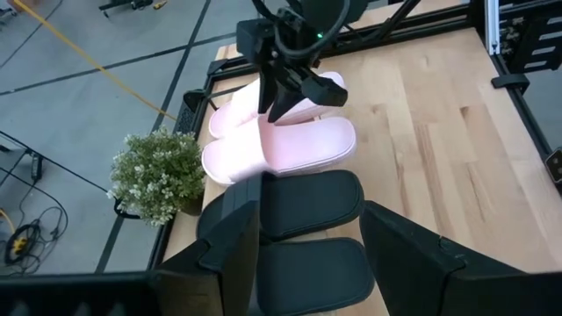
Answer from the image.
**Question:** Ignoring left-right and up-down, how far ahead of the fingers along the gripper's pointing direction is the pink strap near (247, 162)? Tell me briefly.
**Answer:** I'd say 29.4 centimeters.

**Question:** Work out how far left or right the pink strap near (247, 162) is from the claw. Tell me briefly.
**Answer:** 6.4 centimeters to the left or so.

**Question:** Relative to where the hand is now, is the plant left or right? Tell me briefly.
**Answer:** From what I can see, left.

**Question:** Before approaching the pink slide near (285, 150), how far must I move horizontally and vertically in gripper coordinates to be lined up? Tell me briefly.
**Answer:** Move 0.8 centimeters to the left and 7.9 centimeters down.

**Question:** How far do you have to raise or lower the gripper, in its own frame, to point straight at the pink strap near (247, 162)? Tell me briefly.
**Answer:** It's 9.0 centimeters down in the gripper's frame.

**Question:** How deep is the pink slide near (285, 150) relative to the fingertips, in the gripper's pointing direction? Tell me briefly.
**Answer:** Estimated 32.0 centimeters.

